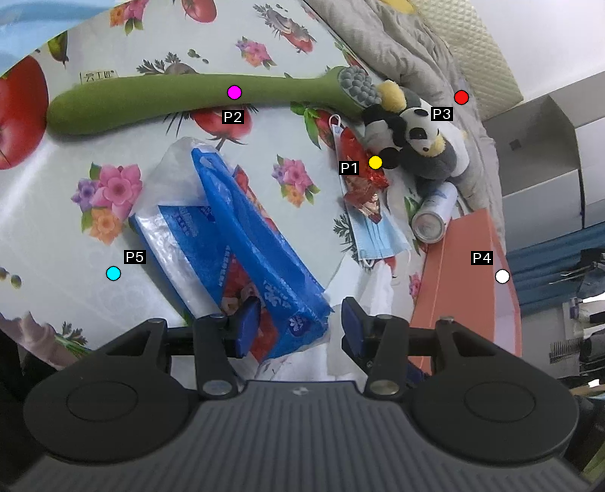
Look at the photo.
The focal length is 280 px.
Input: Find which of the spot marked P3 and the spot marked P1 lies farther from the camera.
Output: the spot marked P3
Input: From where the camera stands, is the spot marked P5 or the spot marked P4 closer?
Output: the spot marked P5
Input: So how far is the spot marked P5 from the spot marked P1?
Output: 0.336m
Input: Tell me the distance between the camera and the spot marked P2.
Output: 0.227m
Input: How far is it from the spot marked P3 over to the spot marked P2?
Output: 1.122m
